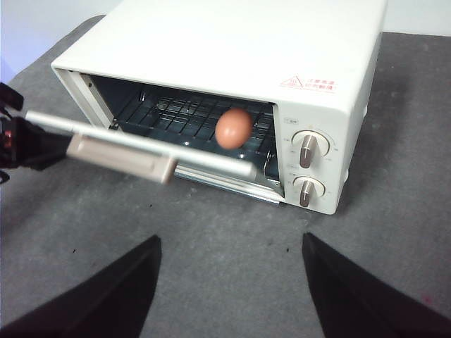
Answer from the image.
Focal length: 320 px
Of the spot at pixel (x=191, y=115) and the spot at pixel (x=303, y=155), the spot at pixel (x=303, y=155) is higher.
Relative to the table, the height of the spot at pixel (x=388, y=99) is 0 in.
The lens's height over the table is 15 in.
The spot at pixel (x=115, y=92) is 5 in above the table.
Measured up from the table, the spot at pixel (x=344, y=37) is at 8 in.
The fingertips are 11 in off the table.
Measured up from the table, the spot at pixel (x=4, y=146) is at 6 in.
